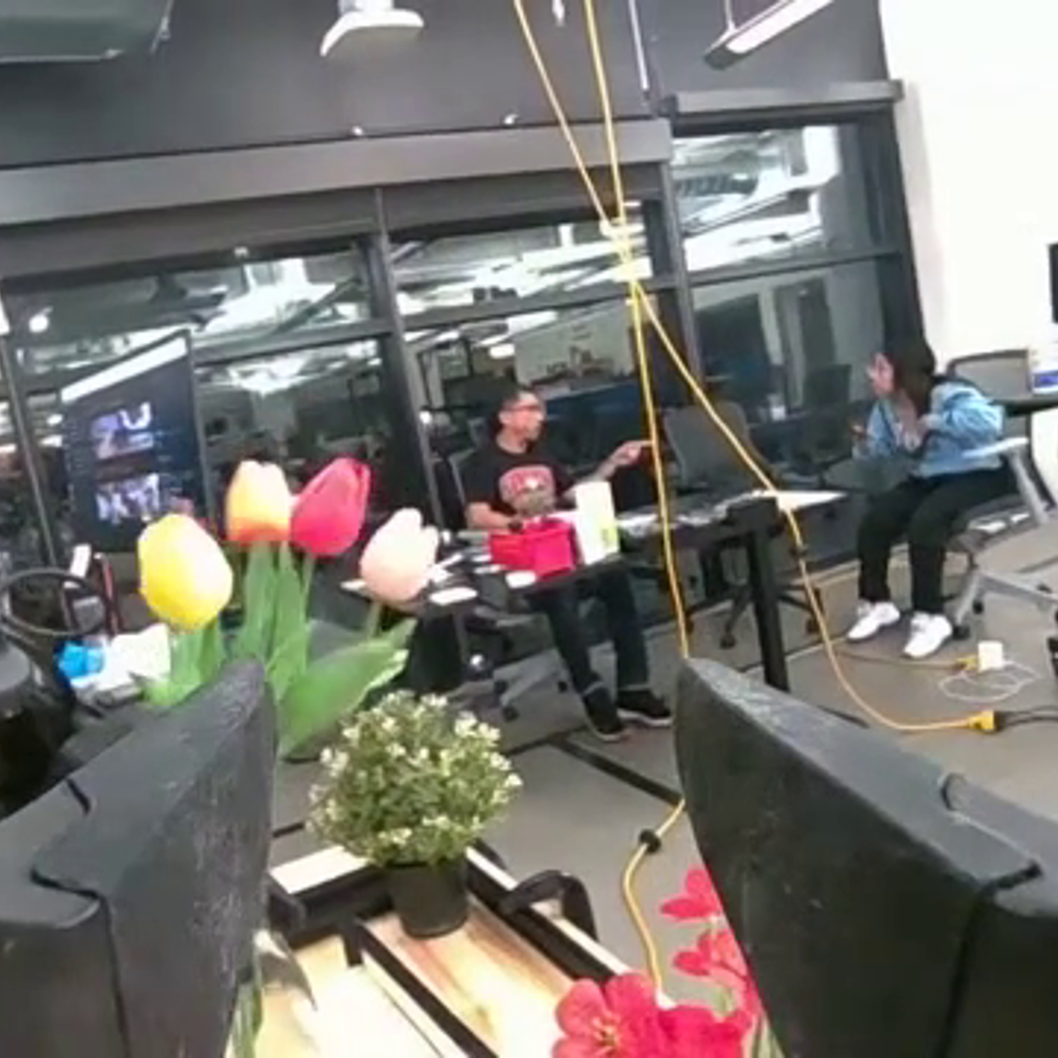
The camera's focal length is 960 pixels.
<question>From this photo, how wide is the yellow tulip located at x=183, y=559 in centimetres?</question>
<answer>roughly 4.3 centimeters</answer>
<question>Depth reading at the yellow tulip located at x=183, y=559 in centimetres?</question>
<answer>roughly 37.3 centimeters</answer>
